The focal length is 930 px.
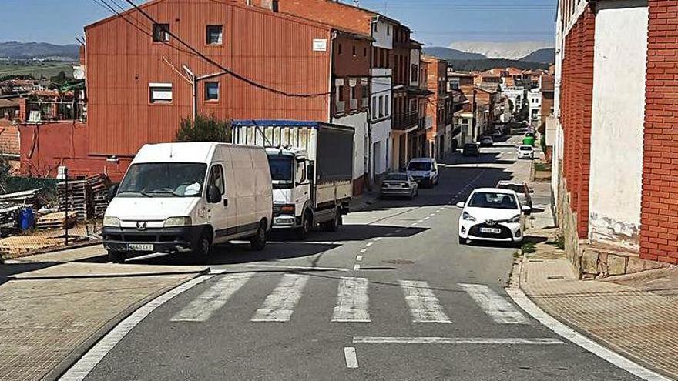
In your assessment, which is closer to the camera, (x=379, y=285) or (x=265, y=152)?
(x=379, y=285)

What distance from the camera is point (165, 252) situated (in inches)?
704

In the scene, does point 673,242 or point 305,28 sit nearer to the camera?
point 673,242

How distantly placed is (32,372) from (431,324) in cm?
489

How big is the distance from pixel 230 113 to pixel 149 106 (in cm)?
406

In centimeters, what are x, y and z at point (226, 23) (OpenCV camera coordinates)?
(-537, -800, 4466)

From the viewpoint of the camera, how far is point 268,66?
4481 cm

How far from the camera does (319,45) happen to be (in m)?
44.4

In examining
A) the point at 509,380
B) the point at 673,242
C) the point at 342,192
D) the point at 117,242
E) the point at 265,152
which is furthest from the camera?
the point at 342,192

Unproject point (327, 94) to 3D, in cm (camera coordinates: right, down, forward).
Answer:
(-57, -463, 4481)

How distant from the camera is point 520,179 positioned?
65812 mm

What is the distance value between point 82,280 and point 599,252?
850 cm

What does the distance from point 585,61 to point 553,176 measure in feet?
84.7

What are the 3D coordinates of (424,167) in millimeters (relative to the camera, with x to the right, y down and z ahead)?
(5528, -1501, 60562)

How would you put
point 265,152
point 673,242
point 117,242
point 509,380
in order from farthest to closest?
point 265,152
point 117,242
point 673,242
point 509,380

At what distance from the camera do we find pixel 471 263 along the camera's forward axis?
2112 centimetres

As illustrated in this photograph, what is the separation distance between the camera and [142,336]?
10273mm

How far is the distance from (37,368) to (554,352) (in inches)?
202

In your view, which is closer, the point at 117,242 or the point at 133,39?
the point at 117,242

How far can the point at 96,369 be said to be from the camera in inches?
341

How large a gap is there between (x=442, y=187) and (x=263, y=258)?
42.0 m

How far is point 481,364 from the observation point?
29.7ft

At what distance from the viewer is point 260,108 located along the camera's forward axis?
148 ft
